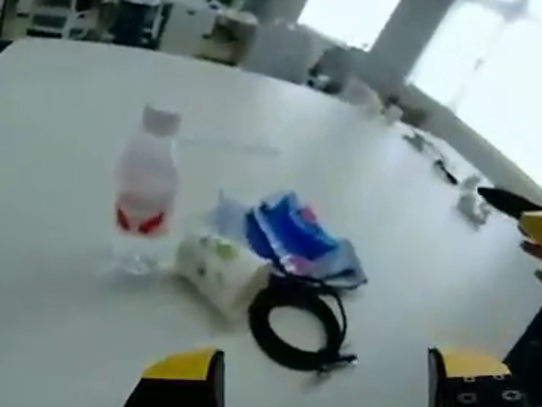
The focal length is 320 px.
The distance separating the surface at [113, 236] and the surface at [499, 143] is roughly 262.6 cm.
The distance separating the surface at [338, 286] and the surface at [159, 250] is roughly 22.4 cm.
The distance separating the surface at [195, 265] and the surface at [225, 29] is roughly 397.3 cm.
